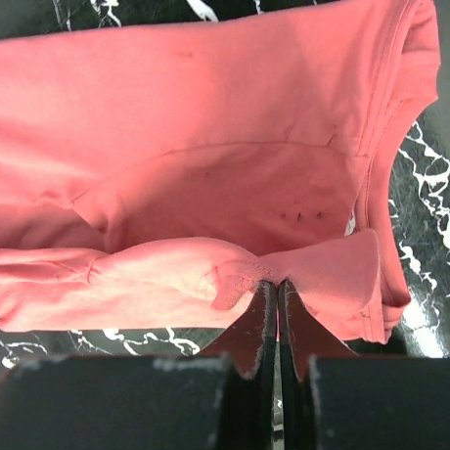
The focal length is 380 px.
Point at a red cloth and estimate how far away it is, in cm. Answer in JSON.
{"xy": [242, 134], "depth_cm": 26.4}
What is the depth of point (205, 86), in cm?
25.0
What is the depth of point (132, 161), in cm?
27.6
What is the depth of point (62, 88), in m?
0.254
